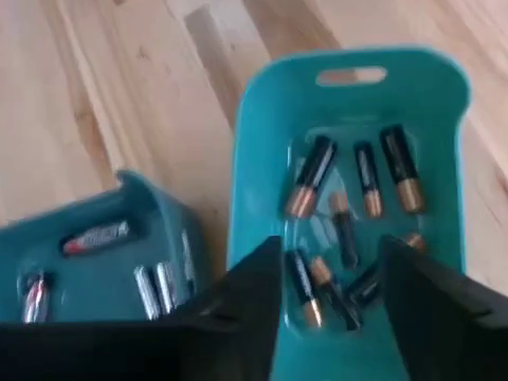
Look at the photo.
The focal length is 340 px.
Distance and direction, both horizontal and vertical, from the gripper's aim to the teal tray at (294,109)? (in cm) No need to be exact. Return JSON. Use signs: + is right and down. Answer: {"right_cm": -1, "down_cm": -3}
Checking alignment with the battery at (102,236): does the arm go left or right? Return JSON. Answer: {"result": "left"}
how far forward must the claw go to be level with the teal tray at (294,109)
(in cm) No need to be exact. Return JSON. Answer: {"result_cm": 10}
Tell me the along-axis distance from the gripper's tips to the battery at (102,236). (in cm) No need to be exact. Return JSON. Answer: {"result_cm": 9}
